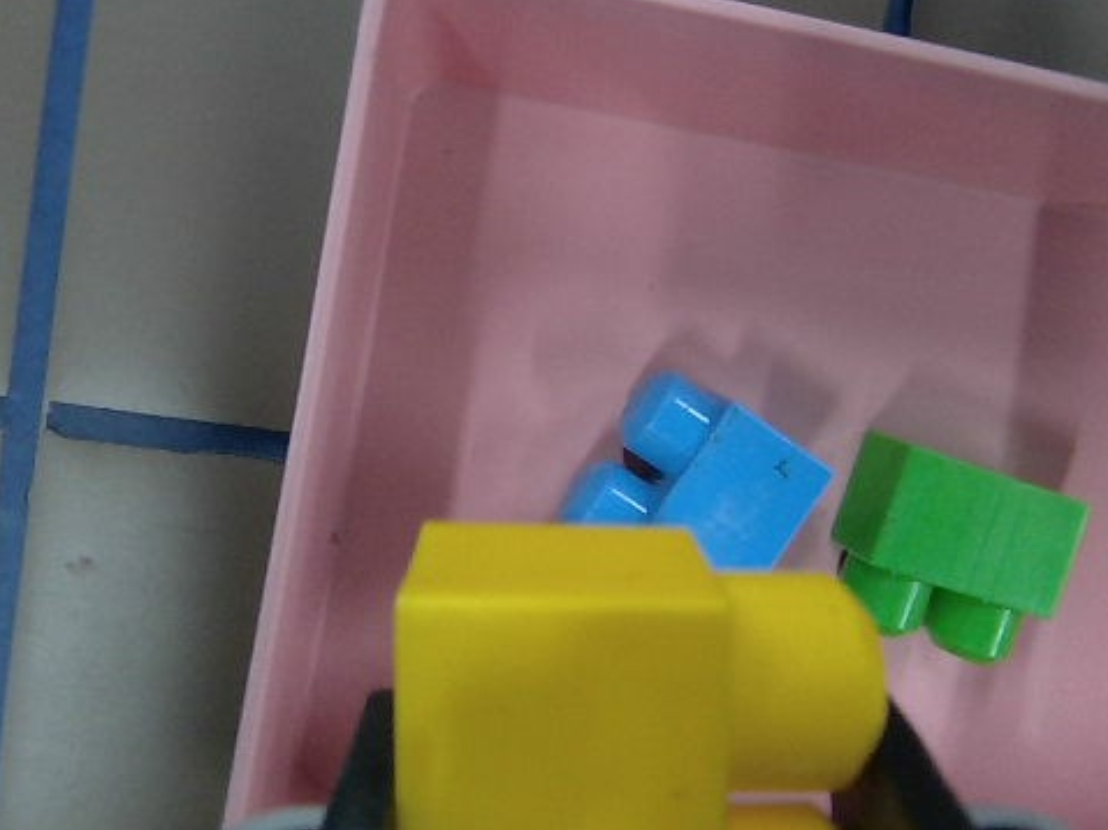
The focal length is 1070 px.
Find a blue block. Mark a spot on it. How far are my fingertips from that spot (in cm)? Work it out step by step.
Where the fingertips would meet: at (638, 737), depth ~ 16.0 cm
Blue block: at (738, 485), depth ~ 30.8 cm
Ahead = object depth - fingertip depth = 30.8 - 16.0 = 14.8 cm
Right of the fingertips ~ 4.0 cm
Down from the fingertips ~ -1.9 cm
Total distance = sqrt(ahead**2 + right**2 + down**2) = sqrt(14.8**2 + 4.0**2 + (-1.9)**2) = 15.4 cm
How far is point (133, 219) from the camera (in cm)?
31.7
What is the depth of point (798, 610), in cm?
13.1
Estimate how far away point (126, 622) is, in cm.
32.4
